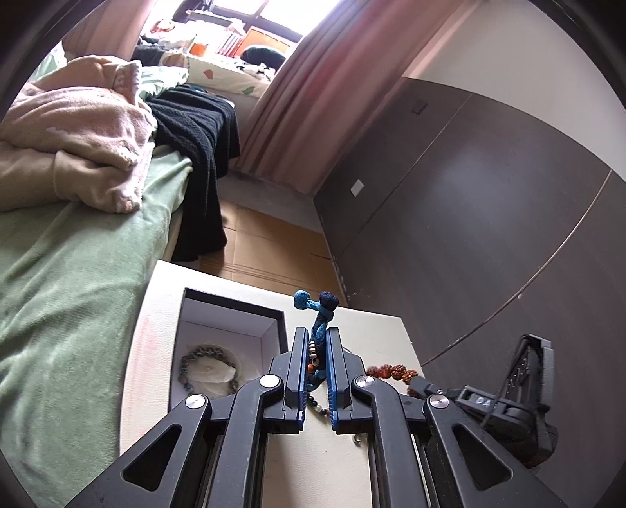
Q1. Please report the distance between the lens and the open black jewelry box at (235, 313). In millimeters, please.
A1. It's roughly 223 millimeters from the lens.

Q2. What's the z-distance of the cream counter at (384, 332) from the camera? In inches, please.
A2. About 15.2 inches.

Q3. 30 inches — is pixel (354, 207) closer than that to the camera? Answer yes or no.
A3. No.

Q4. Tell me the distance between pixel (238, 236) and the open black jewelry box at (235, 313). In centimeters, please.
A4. I get 89.0 centimeters.

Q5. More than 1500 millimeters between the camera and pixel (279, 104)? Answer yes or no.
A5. No.

